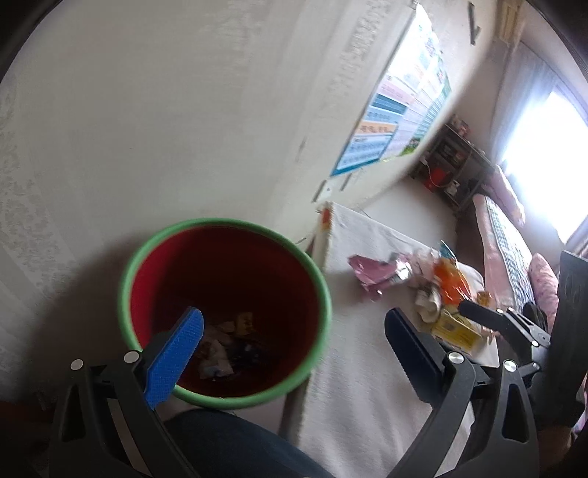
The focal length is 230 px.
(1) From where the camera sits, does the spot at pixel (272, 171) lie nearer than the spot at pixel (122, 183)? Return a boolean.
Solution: False
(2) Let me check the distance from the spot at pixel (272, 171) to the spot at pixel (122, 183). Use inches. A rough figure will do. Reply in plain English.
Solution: Estimated: 11 inches.
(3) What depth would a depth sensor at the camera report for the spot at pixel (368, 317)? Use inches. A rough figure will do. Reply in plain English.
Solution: Looks like 12 inches.
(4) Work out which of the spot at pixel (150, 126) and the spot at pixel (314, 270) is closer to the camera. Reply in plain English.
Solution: The closer one is the spot at pixel (150, 126).
